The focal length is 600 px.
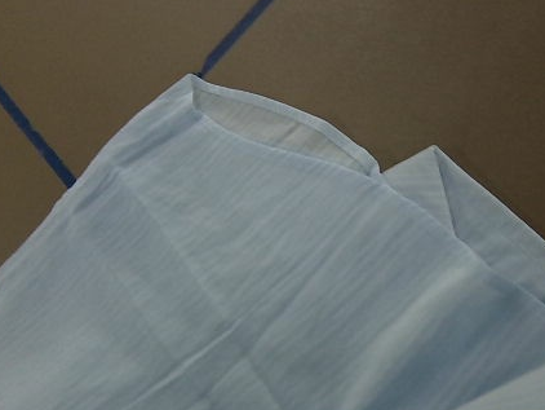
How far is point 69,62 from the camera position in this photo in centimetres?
50.2

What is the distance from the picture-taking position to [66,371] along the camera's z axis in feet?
1.398

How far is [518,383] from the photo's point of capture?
0.281 metres

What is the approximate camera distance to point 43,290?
45.3 centimetres

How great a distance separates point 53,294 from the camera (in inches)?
17.67

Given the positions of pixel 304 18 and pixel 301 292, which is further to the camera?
pixel 304 18

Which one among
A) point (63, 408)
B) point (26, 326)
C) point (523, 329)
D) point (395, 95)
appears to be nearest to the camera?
point (523, 329)

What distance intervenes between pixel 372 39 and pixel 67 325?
11.51 inches

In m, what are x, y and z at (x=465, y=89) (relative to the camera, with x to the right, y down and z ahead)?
(0.120, -0.072, 0.366)

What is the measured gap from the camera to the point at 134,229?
43.2 cm

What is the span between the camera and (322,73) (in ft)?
1.337

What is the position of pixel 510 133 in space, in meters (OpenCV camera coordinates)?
(0.142, -0.043, 0.349)

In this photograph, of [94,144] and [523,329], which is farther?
[94,144]

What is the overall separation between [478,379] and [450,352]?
2.1cm

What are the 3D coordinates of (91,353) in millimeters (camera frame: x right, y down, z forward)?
(-125, 103, 421)

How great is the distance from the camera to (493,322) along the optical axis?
12.83 inches

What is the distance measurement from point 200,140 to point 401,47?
0.151 meters

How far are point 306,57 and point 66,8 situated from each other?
0.229 meters

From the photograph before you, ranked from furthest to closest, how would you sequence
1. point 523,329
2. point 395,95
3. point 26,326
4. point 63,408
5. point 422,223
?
point 26,326 → point 63,408 → point 395,95 → point 422,223 → point 523,329

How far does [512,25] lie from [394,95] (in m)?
0.083

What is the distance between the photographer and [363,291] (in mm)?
360

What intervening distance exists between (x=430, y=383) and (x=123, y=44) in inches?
13.52

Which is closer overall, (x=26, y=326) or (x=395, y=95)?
(x=395, y=95)
